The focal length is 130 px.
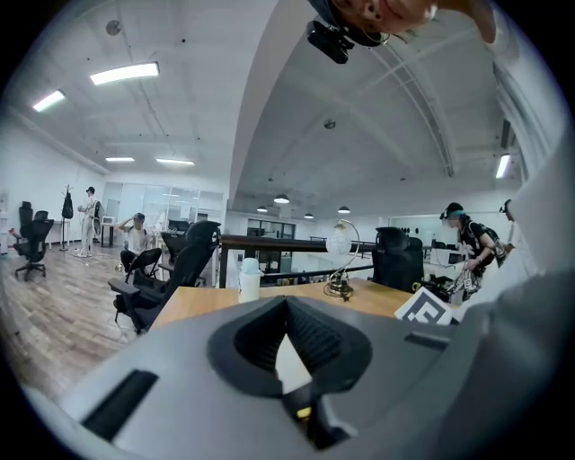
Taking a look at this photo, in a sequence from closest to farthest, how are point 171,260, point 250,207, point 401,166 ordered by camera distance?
point 171,260, point 401,166, point 250,207

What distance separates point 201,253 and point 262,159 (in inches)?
149.17

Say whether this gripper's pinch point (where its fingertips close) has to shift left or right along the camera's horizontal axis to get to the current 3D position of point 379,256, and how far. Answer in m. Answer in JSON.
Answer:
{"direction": "right", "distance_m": 0.746}

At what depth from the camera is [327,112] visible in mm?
2038

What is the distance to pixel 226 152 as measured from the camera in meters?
3.838

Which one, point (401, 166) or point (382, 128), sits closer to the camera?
point (382, 128)

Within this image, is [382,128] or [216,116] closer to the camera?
[382,128]

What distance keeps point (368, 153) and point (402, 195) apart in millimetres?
2756

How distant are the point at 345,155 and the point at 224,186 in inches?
164.04

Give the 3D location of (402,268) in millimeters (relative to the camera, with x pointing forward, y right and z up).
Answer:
(682, 728, -244)

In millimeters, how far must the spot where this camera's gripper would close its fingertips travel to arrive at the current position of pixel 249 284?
440

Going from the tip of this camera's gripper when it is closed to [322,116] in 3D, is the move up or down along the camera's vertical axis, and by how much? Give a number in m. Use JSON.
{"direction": "up", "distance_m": 2.274}

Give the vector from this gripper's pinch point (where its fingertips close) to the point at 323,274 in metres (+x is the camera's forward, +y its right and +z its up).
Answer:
(0.890, 0.283, -0.296)

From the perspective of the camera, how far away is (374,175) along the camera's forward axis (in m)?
3.830

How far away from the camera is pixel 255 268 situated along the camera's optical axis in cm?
51.0

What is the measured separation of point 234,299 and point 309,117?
10.227 ft

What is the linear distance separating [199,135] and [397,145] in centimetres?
508.0

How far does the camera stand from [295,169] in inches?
165.58

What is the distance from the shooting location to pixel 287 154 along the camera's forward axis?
352.3cm

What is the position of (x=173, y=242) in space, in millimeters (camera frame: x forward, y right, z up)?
(1628, -1632, -182)

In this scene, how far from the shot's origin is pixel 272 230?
717.2 centimetres

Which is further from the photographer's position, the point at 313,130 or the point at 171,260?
the point at 313,130

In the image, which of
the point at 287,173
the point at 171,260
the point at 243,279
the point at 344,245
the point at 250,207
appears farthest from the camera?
the point at 250,207

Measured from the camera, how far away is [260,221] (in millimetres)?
7030

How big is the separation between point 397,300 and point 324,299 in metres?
0.400

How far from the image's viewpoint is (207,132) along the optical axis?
2.856 metres

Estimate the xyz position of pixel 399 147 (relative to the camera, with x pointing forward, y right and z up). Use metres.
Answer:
(2.427, 2.754, 2.001)
